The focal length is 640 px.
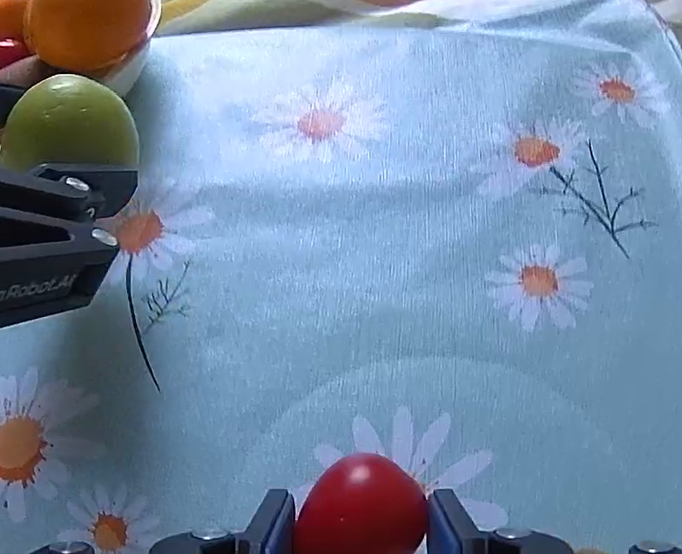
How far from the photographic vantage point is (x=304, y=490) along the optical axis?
0.193m

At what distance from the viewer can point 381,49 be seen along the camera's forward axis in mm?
337

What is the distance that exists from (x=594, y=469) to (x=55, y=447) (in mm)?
183

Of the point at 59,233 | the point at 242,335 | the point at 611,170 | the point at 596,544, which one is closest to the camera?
the point at 59,233

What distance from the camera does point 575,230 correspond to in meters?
0.250

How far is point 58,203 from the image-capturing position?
15.4 centimetres

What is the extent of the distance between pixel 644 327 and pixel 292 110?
0.617ft

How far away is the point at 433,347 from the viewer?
22.2cm

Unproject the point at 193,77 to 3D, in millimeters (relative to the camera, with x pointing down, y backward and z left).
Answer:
(-109, -335, 79)

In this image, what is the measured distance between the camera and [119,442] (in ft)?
0.682

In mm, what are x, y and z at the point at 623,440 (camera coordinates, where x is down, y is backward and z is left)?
(52, -194, -93)

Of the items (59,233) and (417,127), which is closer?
(59,233)

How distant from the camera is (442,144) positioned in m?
0.286

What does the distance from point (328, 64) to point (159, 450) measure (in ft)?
0.717

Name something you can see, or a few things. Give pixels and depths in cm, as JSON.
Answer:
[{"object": "pale-blue daisy-print cloth", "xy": [390, 182], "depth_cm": 27.3}, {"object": "small red tomato", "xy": [360, 522], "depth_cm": 12.8}]

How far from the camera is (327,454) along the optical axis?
0.659 feet

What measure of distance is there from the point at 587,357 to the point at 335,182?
0.126 m

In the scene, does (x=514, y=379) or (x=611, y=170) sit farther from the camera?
(x=611, y=170)
